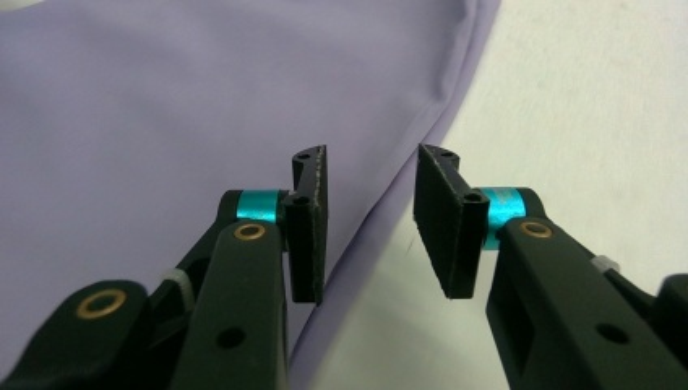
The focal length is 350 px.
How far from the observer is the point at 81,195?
0.388 feet

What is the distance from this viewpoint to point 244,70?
0.14 meters

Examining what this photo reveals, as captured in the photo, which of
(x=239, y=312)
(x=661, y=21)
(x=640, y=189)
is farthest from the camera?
(x=661, y=21)

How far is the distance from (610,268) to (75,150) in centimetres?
16.4

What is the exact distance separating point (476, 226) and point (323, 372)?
0.07 meters

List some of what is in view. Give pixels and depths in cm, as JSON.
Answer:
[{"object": "shorts", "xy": [163, 104], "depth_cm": 13.6}]

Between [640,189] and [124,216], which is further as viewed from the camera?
[640,189]

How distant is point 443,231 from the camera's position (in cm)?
8.4

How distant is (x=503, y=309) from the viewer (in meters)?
0.07

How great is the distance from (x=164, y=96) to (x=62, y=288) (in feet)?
0.25

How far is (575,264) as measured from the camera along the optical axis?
6.2 cm

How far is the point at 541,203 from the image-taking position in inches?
3.16

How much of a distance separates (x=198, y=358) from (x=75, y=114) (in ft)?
0.45

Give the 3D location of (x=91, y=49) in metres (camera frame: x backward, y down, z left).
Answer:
(-0.158, -0.065, 0.114)

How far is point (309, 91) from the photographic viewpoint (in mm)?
137

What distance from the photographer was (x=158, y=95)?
0.14 meters

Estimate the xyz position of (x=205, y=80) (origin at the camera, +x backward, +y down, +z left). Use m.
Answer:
(-0.140, -0.045, 0.055)

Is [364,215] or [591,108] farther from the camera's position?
[591,108]
